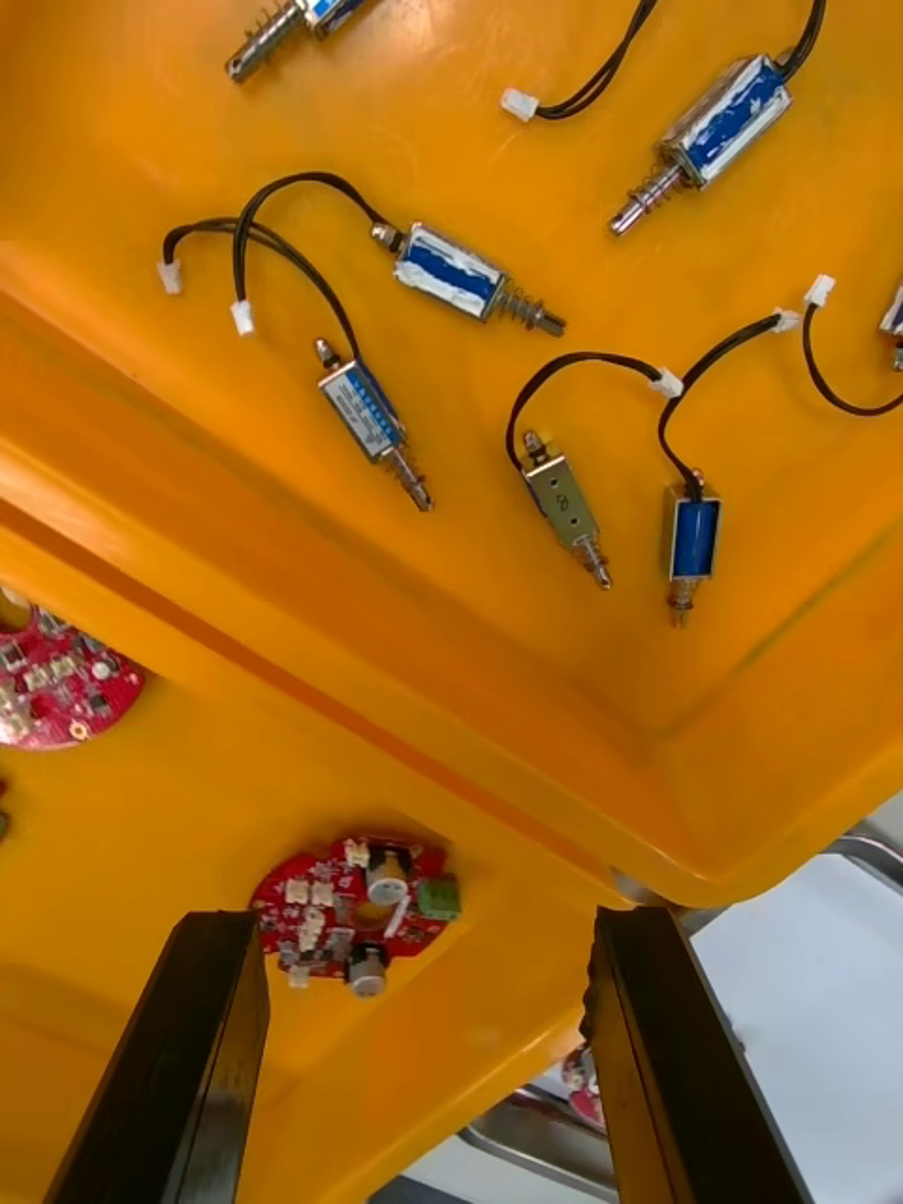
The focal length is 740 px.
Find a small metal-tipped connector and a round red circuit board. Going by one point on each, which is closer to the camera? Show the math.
Small metal-tipped connector: pixel (550, 478), depth ≈ 23.2 cm
Round red circuit board: pixel (348, 905), depth ≈ 31.4 cm
Comparison: 23.2 < 31.4
Closer: small metal-tipped connector
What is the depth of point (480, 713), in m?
0.221
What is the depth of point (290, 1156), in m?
0.358
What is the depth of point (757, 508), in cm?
25.3
